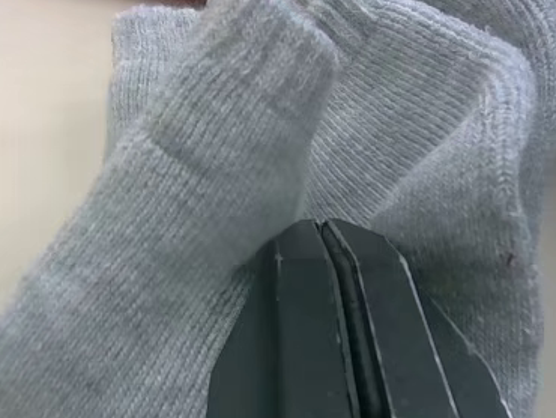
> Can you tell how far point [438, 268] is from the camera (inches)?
The depth is 3.4 in.
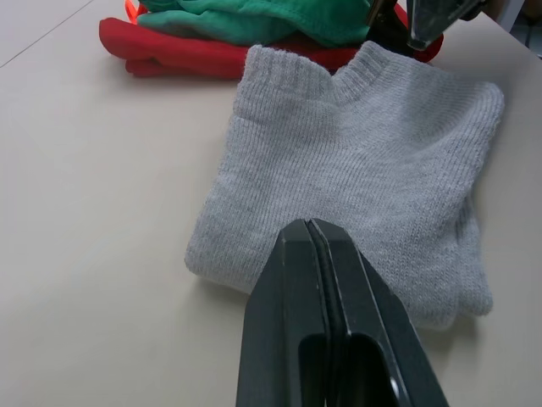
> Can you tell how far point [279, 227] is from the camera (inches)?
The depth is 4.1 in.
